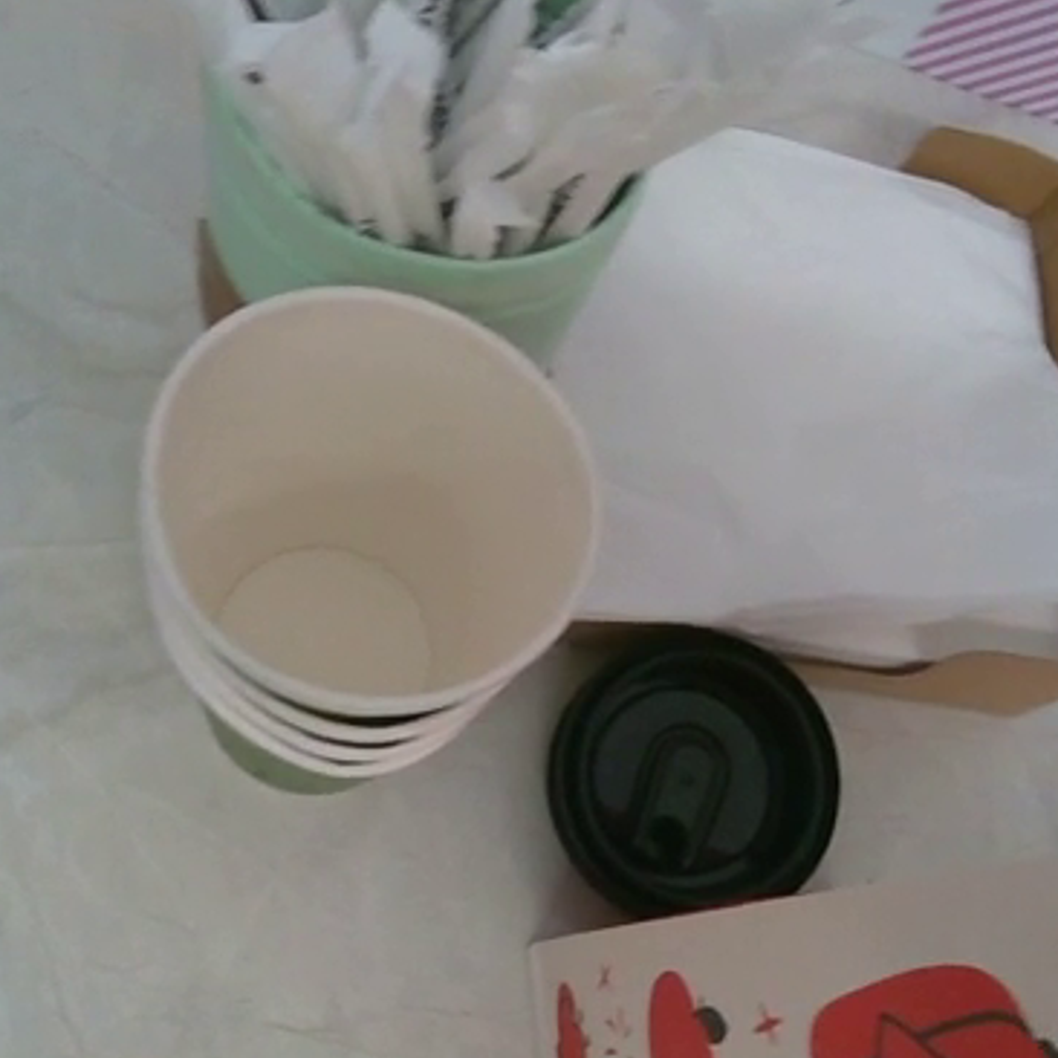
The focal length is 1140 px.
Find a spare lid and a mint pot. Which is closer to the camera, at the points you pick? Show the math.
Spare lid: pixel (692, 773), depth ≈ 36.3 cm
Mint pot: pixel (455, 238), depth ≈ 22.4 cm
Depths: 22.4 < 36.3
Closer: mint pot
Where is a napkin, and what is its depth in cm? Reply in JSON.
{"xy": [833, 426], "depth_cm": 38.8}
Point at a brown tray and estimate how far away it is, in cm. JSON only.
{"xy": [1056, 310], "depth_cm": 43.6}
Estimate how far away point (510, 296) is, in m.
0.251
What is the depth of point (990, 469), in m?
0.372
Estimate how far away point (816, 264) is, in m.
0.413
